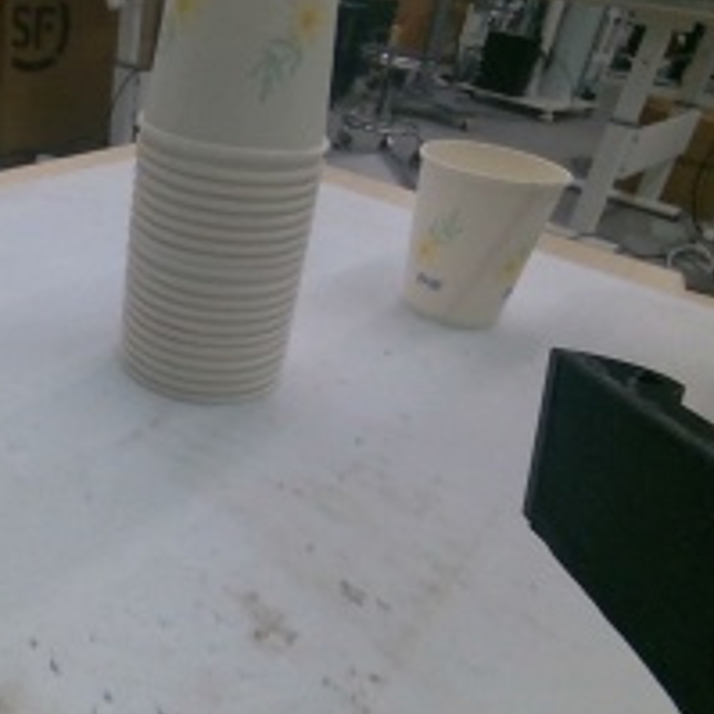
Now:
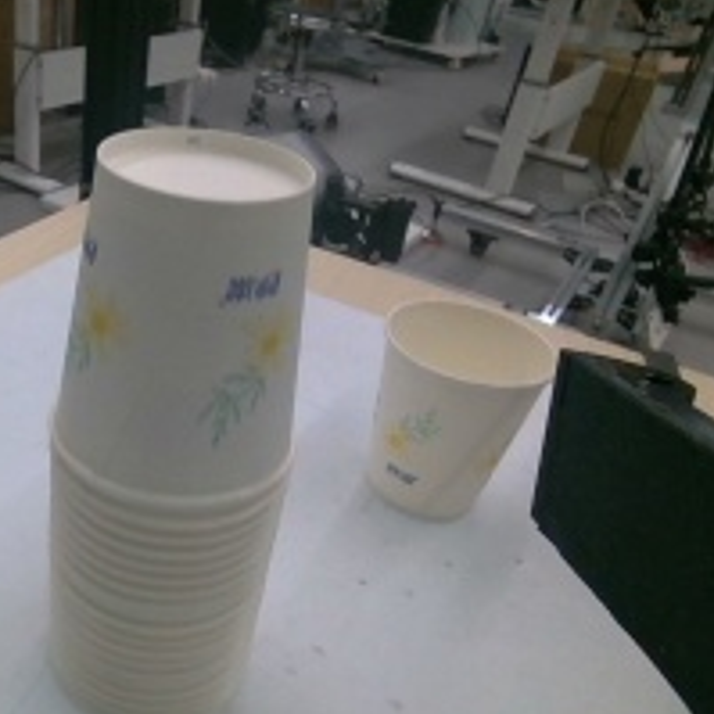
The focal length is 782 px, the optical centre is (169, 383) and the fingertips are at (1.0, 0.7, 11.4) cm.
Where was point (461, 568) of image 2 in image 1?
[476, 356]
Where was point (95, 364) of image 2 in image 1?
[178, 37]
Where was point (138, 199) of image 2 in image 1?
out of view
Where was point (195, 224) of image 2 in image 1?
out of view
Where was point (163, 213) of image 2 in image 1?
out of view
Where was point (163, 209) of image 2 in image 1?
out of view
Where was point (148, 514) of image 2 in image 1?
[208, 164]
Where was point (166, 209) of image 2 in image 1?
out of view
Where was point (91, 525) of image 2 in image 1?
[163, 185]
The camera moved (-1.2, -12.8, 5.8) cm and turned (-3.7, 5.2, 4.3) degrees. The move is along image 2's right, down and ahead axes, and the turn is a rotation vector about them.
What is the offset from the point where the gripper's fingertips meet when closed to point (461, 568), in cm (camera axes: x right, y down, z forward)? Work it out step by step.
Match in image 1: (476, 356)
Lens distortion: small
Corrected for the turn = (476, 356) rotated by (3.7, -5.2, -4.3) degrees = (393, 287)
Disparity in y = 287 − 568 = -281 px
Pixels from centre = 287 − 383 = -96 px
Depth = (focal length × move down − pixels from centre × move ahead) ÷ disparity = (782 × (-12.8) − (-96) × 5.8) ÷ (-281) = (-10009.6 − (-556.8)) ÷ (-281) = -9452.8 ÷ (-281) = 33.6 cm
Right of the camera = (x − centre x) × depth ÷ focal length = (461 − 169) × 33.6 ÷ 782 = 12.5 cm
Down from the camera = (y − centre y) × depth ÷ focal length = (568 − 383) × 33.6 ÷ 782 = 7.9 cm
From the fingertips = (right, down, depth) − fingertips = (12.5, 7.9, 33.6) − (1.0, 0.7, 11.4) = (11.5, 7.2, 22.2) cm
Would the fingertips close on that exact spot? no
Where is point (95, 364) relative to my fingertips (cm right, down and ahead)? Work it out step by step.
Match in image 1: (178, 37)
Lens distortion: small
Corrected for the turn = (178, 37) rotated by (3.7, -5.2, -4.3) degrees = (77, -24)
Disparity in y = -24 − 364 = -388 px
Pixels from centre = -24 − 383 = -407 px
Depth = (focal length × move down − pixels from centre × move ahead) ÷ disparity = (782 × (-12.8) − (-407) × 5.8) ÷ (-388) = (-10009.6 − (-2360.6)) ÷ (-388) = -7649 ÷ (-388) = 19.7 cm
Right of the camera = (x − centre x) × depth ÷ focal length = (95 − 169) × 19.7 ÷ 782 = -1.9 cm
Down from the camera = (y − centre y) × depth ÷ focal length = (364 − 383) × 19.7 ÷ 782 = -0.5 cm
From the fingertips = (right, down, depth) − fingertips = (-1.9, -0.5, 19.7) − (1.0, 0.7, 11.4) = (-2.9, -1.2, 8.3) cm
Would the fingertips close on that exact spot? no
